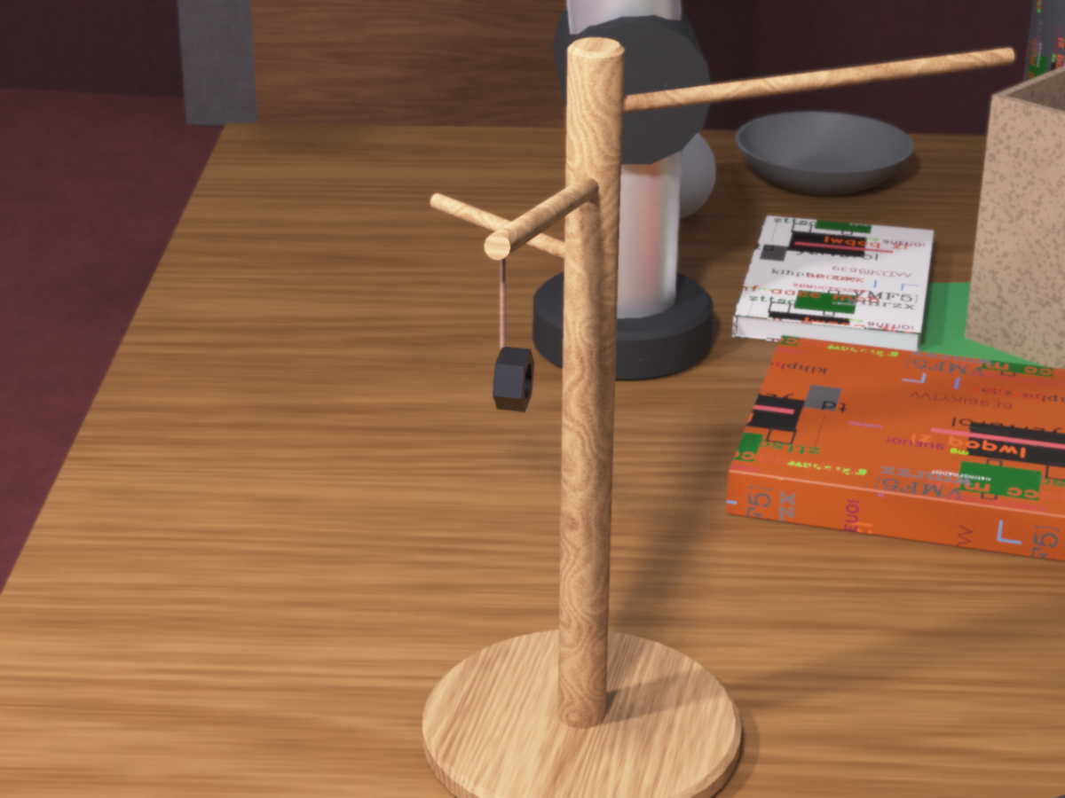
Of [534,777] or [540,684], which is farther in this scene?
[540,684]

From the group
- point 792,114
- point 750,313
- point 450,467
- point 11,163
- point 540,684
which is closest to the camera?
point 540,684

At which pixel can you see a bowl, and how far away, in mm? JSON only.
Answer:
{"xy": [824, 151], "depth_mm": 1676}

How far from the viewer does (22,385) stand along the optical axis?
2.853 m

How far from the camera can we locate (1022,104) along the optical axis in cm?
128.8

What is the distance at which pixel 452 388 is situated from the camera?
130.9cm

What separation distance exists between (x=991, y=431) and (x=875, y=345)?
0.174 m

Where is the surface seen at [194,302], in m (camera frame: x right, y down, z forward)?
(-0.234, -0.067, 1.423)

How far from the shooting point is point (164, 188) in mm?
3519

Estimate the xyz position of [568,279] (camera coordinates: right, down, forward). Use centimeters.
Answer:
(1.5, -5.0, 86.6)

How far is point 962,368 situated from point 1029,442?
9.8 cm

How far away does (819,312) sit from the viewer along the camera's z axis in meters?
1.374

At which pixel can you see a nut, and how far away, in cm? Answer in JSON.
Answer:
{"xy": [513, 379], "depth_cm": 70.4}

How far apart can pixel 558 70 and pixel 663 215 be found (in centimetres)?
11.3

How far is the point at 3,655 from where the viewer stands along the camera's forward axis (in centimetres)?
104.0

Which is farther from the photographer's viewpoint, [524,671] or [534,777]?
[524,671]

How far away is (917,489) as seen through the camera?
113.8 centimetres

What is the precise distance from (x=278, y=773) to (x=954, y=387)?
50.9cm

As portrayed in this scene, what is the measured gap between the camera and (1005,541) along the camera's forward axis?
1.129m
